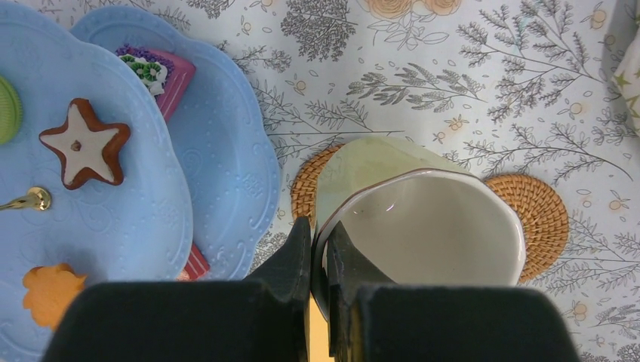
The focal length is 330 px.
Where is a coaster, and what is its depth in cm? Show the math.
Location: (525, 192)
Endpoints: (518, 174), (550, 266)
Size in the image = √((550 - 518)² + (266 - 174)²) = 97 px
Real size ≈ 8.6 cm
Depth = focal length · real size / size in the image = 330 · 8.6 / 97 = 29.3 cm
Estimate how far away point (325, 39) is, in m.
0.26
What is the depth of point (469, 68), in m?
0.26
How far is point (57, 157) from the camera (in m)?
0.18
